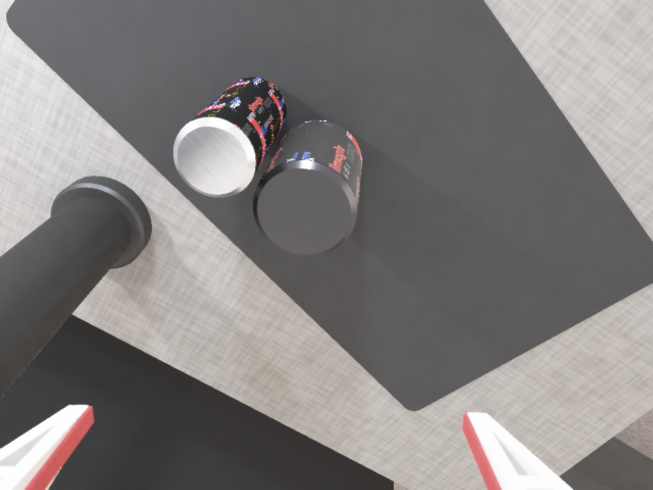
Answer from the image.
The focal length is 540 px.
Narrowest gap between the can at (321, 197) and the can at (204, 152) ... 0.6cm
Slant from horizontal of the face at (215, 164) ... 0 deg
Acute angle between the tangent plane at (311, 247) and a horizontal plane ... 1 deg
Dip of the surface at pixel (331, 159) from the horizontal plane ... 90 deg
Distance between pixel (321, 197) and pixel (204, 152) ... 8.4cm
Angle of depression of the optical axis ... 61 deg
